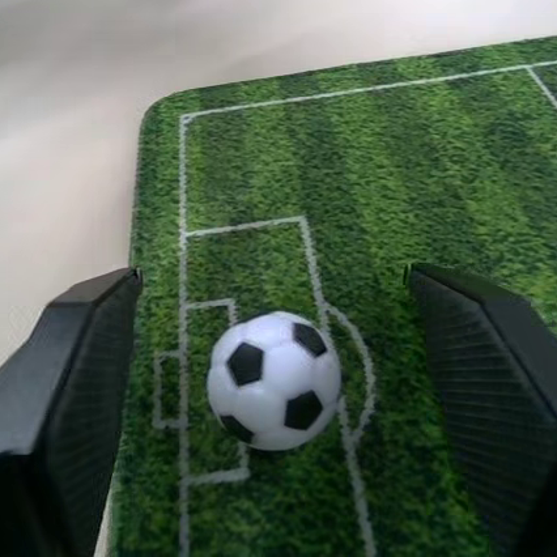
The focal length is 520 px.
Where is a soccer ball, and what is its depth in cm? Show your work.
Position in the image: (272, 381)
Endpoints: (222, 334), (326, 425)
Size in the image = sqrt((326 - 222)**2 + (425 - 334)**2) = 138 px
Real size ~ 2.4 cm
Distance = focal length * real size / size in the image = 520 * 2.4 / 138 = 9.0 cm
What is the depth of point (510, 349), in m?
0.070
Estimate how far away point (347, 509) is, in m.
0.085
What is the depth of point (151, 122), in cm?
15.9
